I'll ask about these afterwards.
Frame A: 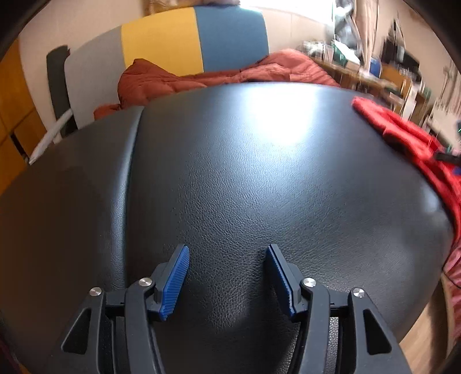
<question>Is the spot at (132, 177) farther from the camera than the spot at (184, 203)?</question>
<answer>Yes.</answer>
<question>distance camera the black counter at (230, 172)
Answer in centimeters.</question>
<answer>19.4</answer>
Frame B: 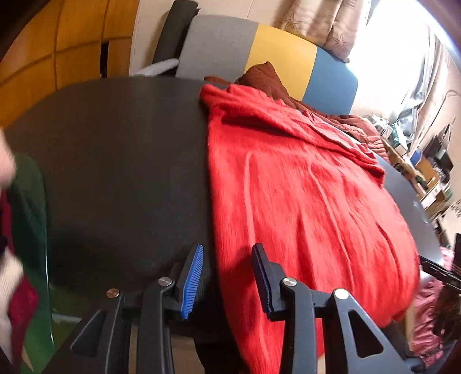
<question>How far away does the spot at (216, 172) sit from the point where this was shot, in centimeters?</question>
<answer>17.8</answer>
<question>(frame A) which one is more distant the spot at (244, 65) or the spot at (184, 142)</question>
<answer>spot at (244, 65)</answer>
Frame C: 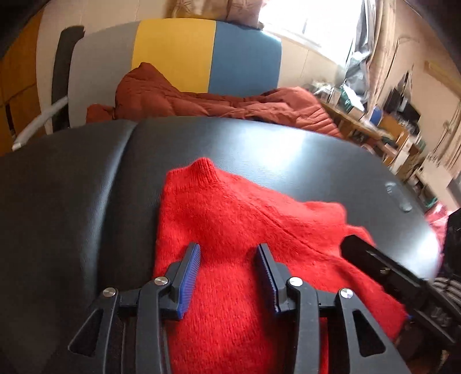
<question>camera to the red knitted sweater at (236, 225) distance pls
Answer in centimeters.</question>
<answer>12.6</answer>
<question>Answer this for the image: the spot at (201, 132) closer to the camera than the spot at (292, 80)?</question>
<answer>Yes.</answer>
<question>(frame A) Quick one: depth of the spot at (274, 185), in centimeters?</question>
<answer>18.0</answer>
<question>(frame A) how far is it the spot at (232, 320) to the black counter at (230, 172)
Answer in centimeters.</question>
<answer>14.6</answer>
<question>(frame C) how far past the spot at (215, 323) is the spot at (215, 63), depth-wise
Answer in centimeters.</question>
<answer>57.8</answer>
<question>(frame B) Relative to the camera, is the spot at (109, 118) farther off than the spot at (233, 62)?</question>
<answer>No.</answer>
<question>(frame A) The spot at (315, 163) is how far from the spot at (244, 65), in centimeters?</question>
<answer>84.6</answer>
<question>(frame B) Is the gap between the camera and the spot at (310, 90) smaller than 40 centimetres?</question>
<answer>No.</answer>
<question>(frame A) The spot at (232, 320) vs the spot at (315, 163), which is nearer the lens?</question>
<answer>spot at (232, 320)</answer>
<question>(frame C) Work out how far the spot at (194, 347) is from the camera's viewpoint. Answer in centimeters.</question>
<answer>6.5</answer>
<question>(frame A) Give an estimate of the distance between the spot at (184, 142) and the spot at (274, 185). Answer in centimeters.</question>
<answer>13.9</answer>
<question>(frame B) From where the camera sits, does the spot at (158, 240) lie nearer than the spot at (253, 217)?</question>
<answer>Yes.</answer>
